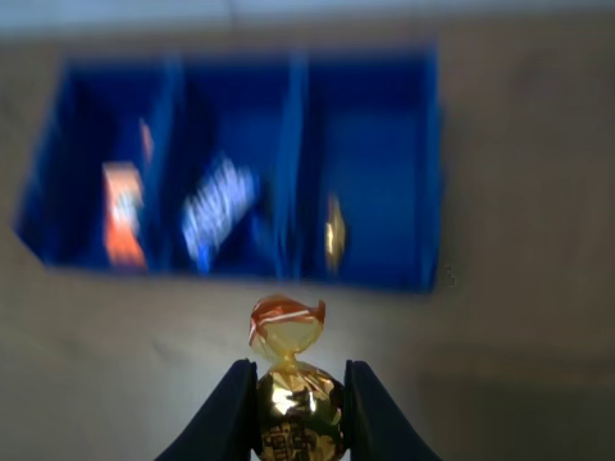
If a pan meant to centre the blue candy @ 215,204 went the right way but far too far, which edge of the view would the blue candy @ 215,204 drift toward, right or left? Right.
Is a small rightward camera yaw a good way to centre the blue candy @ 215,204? No.
